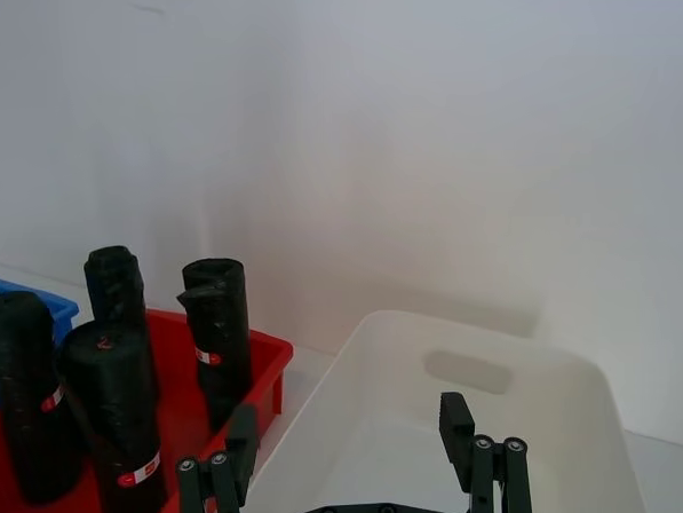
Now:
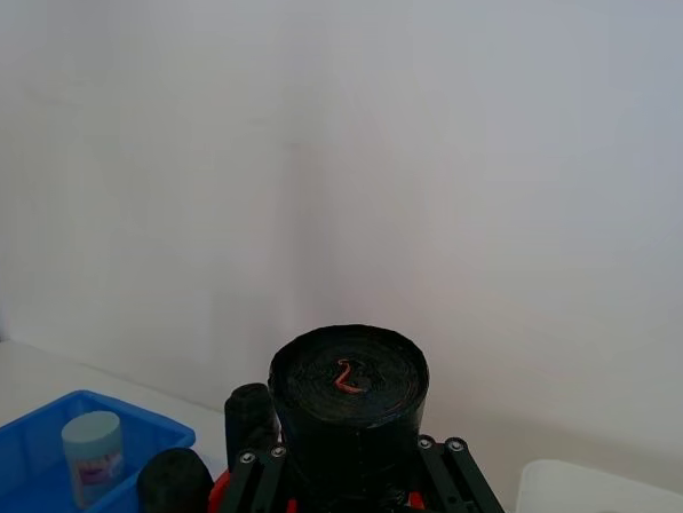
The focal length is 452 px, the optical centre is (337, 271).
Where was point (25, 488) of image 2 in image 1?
out of view
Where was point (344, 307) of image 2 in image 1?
[224, 186]
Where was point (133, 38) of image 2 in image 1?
out of view
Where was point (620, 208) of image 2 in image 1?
[461, 79]
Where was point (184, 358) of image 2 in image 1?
[80, 246]
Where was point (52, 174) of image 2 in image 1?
out of view
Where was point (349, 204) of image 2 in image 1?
[220, 78]
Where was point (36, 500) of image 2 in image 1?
out of view
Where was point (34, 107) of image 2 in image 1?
out of view
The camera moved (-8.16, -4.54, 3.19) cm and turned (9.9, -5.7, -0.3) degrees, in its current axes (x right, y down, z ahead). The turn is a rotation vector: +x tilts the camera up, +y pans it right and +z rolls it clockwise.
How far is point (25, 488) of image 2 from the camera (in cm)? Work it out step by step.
Match in image 1: out of view, so can't triangulate
Depth ≈ 44.9 cm
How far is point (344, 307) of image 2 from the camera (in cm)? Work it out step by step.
Match in image 1: (224, 186)
Lens distortion: small
With the camera's turn undone = (224, 186) rotated by (-9.9, 5.7, 0.3) degrees = (273, 266)
Shift in x = 273 − 344 = -71 px
Pixels from centre = 273 − 337 = -64 px
Depth = (focal length × move right − pixels from centre × move ahead) / shift = (452 × (-8.16) − (-64) × 3.19) / (-71) = (-3688.32 − (-204.16)) / (-71) = -3484.16 / (-71) = 49.1 cm
